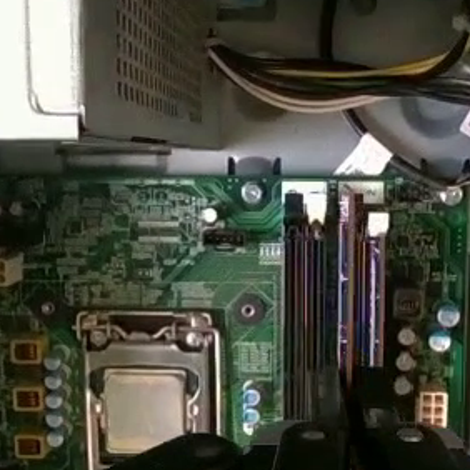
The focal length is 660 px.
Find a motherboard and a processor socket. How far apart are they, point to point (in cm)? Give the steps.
Motherboard: at (9, 335), depth ≈ 24.6 cm
Processor socket: at (154, 390), depth ≈ 24.3 cm
Offset in the image plane ≈ 5.9 cm
Depth offset = 24.6 − 24.3 = 0.3 cm
Total distance = √(offset in the image plane² + depth offset²) = √(5.9² + 0.3²) = 5.9 cm
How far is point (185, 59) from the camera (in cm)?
18.1
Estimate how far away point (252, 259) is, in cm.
24.4
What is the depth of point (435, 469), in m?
0.108
